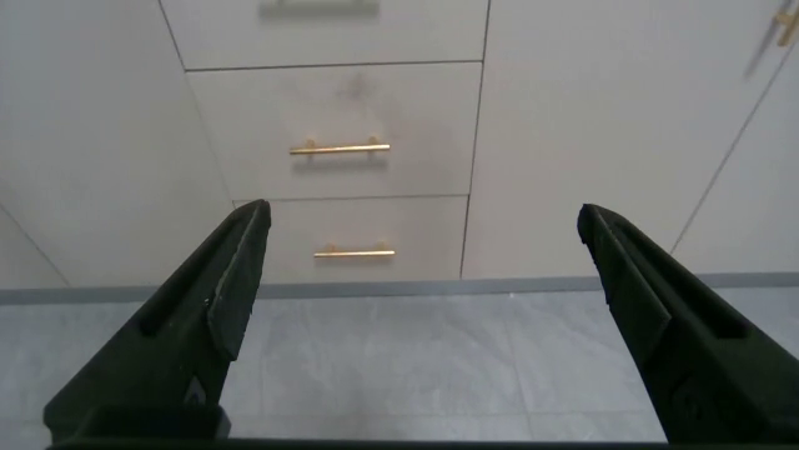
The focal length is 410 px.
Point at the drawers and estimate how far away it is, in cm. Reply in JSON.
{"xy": [337, 125], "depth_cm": 54.7}
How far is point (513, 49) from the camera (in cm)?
47.5
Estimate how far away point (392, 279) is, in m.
0.794
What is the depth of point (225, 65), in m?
0.493
